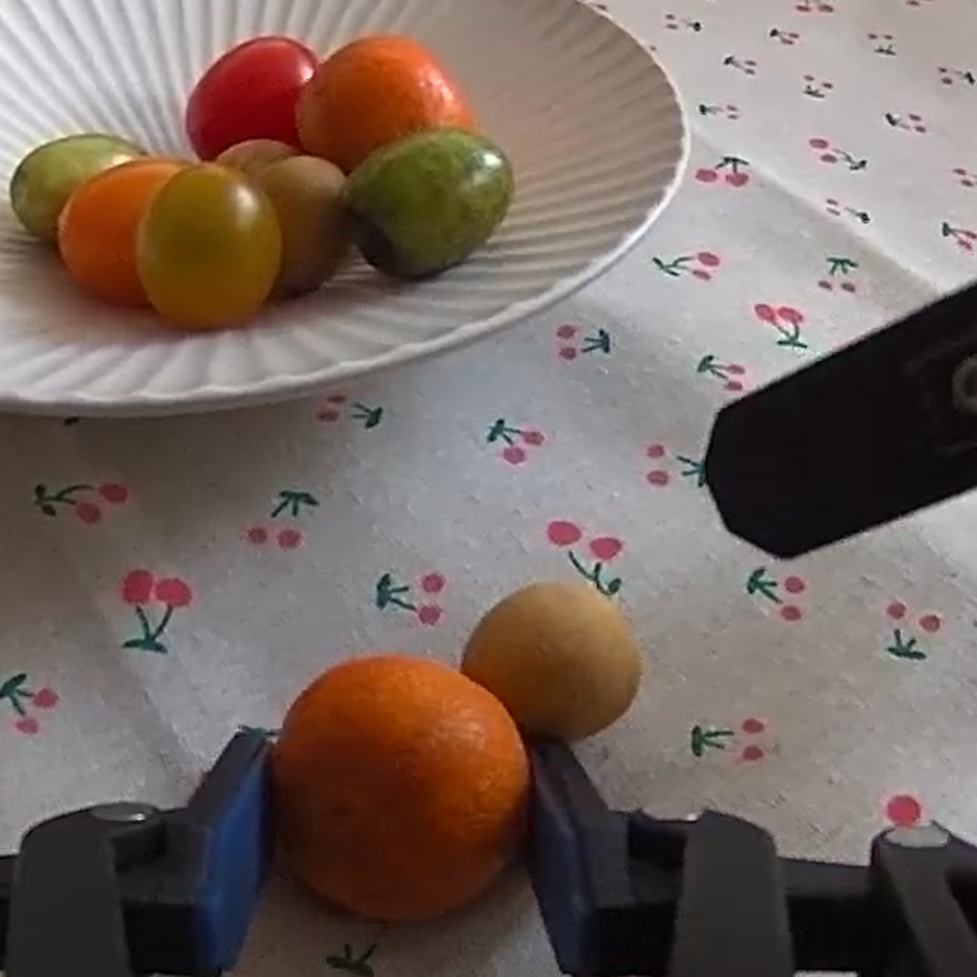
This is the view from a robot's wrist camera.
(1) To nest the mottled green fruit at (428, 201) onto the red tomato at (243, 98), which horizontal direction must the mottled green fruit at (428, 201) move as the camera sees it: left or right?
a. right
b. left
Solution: b
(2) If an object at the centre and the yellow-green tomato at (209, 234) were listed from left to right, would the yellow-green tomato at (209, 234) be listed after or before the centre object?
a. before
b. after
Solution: a
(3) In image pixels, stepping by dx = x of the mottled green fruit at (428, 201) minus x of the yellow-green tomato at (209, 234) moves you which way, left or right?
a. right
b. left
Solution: a
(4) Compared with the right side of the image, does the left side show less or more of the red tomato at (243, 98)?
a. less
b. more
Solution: b
